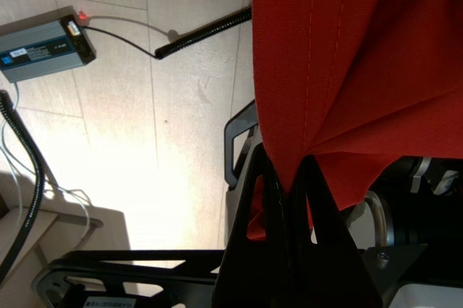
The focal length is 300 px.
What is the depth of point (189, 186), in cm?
98.6
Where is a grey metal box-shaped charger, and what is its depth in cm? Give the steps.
Location: (37, 49)
Edge pixels: (30, 28), (43, 75)
Apparent size = sqrt((43 - 30)**2 + (75 - 28)**2) = 49 px
Real size ~ 11.7 cm
Distance = focal length * real size / apparent size = 300 * 11.7 / 49 = 71.6 cm
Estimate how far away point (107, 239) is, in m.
1.212
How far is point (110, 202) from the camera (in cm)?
107.8
